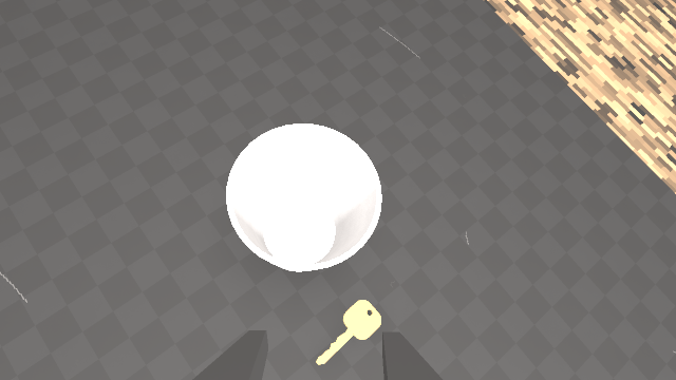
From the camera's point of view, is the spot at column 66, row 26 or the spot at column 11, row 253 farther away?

The spot at column 66, row 26

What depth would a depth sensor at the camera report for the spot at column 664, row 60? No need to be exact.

148 centimetres

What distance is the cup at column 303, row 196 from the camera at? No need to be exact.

31 centimetres

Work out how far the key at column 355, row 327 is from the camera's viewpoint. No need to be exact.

28 centimetres

